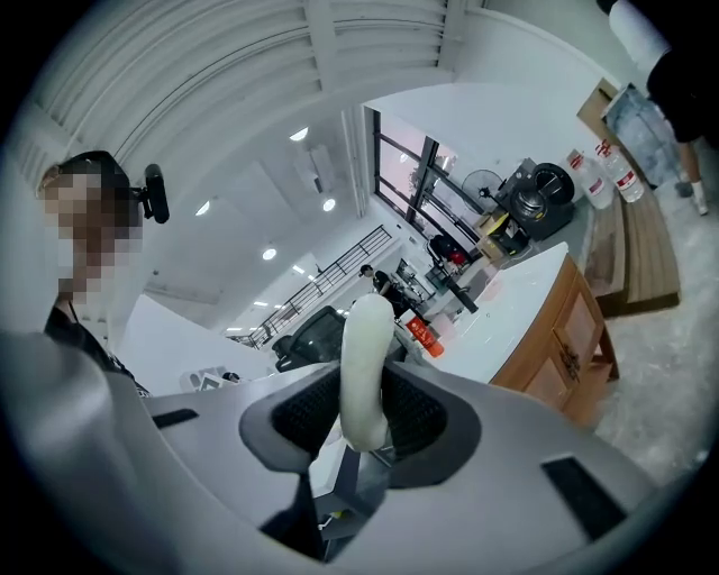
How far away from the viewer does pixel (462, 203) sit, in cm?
Depth: 342.4 cm.
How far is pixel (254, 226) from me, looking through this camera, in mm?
Somewhere near 4844 mm.
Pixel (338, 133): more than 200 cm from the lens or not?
Yes.
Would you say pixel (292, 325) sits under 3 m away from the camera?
No.
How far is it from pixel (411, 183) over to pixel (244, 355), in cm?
I get 635.7 cm.
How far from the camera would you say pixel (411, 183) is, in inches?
Its depth is about 168.1 in.
